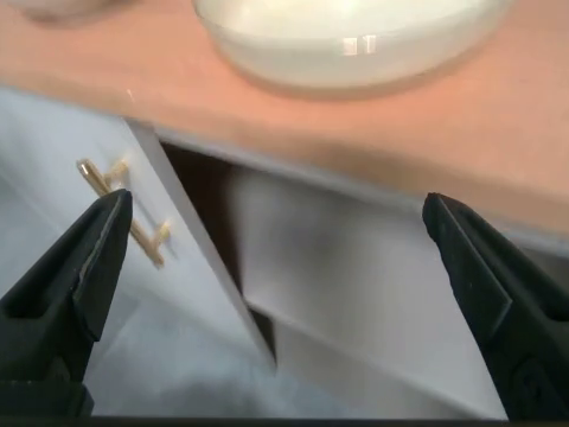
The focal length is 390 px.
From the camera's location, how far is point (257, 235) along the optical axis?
58.1 cm

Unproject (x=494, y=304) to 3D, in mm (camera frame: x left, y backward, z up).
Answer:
(-50, -97, -22)

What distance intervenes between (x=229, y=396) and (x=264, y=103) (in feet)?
2.613

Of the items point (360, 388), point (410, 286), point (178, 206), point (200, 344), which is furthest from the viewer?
point (200, 344)

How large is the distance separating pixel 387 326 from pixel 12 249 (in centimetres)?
63.0

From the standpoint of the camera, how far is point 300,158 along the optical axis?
0.178 metres

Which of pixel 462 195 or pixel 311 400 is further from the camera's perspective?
pixel 311 400

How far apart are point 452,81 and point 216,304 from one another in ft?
1.410

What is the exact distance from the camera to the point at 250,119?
0.176 m

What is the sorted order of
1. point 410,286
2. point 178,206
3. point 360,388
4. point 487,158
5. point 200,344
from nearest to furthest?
point 487,158 → point 178,206 → point 410,286 → point 360,388 → point 200,344

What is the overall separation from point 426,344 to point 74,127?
43.3 cm

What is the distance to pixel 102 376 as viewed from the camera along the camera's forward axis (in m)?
0.892

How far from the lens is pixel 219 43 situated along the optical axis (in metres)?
0.188

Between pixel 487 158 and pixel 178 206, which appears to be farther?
pixel 178 206

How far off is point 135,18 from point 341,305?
0.393m

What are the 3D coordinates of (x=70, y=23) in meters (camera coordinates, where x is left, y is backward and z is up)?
(0.155, -0.267, 0.138)

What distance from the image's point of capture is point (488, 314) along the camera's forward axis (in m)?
0.099

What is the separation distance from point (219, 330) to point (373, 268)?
30.6 centimetres

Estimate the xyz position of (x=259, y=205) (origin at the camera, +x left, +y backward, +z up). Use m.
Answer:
(0.042, -0.610, 0.012)

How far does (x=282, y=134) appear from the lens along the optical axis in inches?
6.77

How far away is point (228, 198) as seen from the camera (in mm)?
627

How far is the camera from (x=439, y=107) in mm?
169

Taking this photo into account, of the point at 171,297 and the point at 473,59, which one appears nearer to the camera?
the point at 473,59
